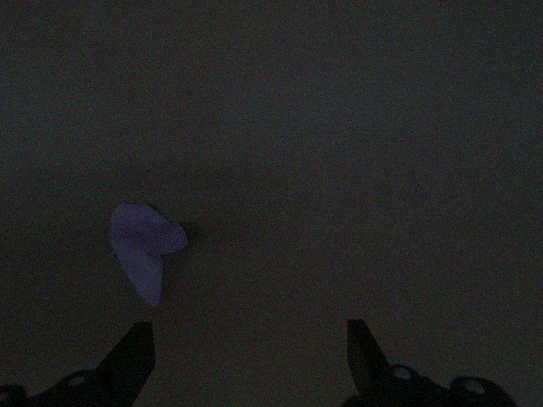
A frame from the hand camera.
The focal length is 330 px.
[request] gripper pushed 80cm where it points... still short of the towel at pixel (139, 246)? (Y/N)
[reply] N.
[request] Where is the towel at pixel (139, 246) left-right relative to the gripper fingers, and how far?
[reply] 21.2cm to the left.
